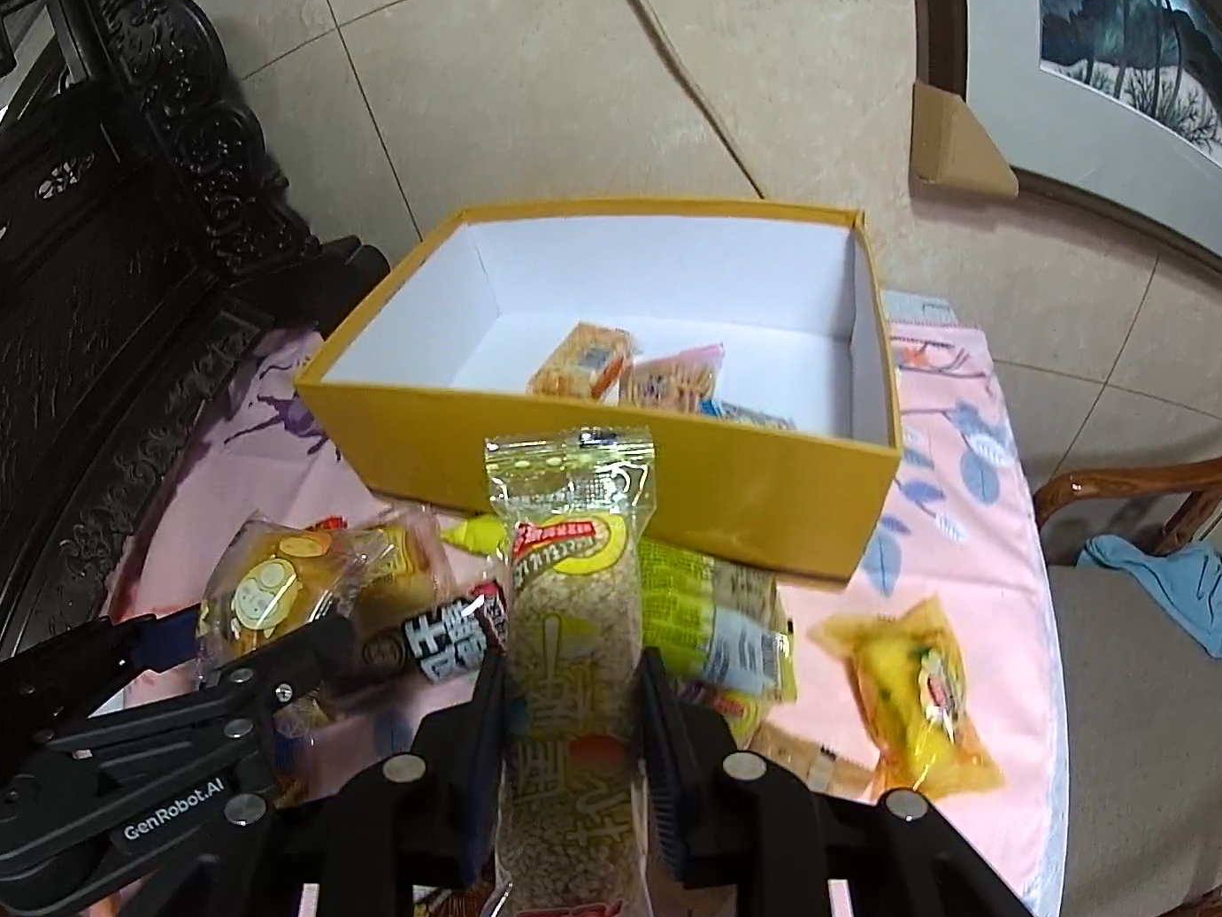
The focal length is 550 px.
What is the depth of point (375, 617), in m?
0.28
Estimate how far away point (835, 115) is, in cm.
30.3
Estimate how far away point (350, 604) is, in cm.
15.9
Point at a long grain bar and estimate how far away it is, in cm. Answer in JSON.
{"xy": [573, 658], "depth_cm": 11.2}
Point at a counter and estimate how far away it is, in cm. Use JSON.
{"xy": [989, 622], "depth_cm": 24.0}
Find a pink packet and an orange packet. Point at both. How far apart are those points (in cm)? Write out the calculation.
Pink packet: at (671, 379), depth ≈ 35.1 cm
Orange packet: at (582, 361), depth ≈ 38.0 cm
Offset in the image plane ≈ 6.2 cm
Depth offset = 38.0 - 35.1 = 2.9 cm
Total distance = √(offset in the image plane² + depth offset²) = √(6.2² + 2.9²) = 6.8 cm
